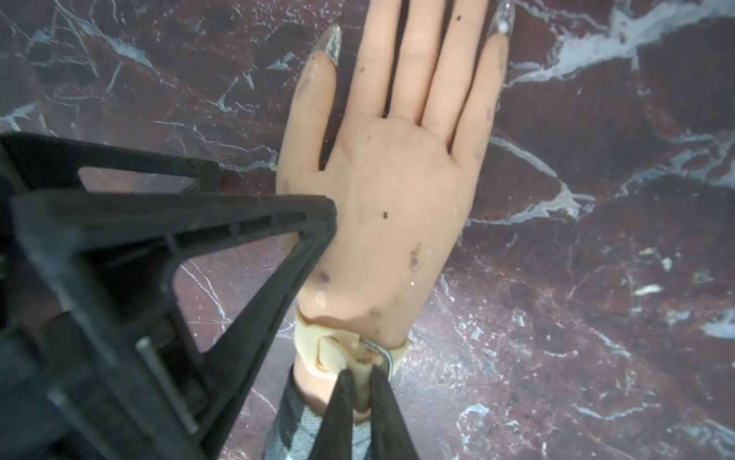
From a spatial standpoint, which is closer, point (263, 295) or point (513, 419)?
point (263, 295)

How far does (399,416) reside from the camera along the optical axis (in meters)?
0.073

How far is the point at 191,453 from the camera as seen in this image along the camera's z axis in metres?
0.060

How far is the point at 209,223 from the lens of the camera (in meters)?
0.057

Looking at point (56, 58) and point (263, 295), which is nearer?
point (263, 295)

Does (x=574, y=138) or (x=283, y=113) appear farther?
(x=283, y=113)

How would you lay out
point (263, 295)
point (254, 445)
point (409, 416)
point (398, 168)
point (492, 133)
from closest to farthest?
point (263, 295)
point (398, 168)
point (492, 133)
point (409, 416)
point (254, 445)

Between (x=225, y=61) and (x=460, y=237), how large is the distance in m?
0.166

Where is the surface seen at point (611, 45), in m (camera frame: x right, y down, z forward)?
(0.112, -0.079, 0.126)

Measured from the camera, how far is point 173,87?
0.537ft

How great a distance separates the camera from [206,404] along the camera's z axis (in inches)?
2.56

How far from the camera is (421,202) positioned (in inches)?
4.44

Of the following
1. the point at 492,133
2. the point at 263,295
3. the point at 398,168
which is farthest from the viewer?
the point at 492,133

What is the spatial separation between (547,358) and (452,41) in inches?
6.09

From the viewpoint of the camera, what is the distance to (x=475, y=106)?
0.114 metres

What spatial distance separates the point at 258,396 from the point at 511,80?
0.760 feet

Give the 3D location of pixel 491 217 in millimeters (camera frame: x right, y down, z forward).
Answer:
(65, -6, 143)

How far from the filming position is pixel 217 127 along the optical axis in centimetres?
16.2

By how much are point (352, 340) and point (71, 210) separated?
9.2 cm

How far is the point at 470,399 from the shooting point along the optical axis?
158mm

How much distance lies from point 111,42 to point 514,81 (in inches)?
9.59

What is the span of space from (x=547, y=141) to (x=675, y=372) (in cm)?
12.5

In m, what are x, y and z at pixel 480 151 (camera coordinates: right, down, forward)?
(0.048, -0.031, 0.116)
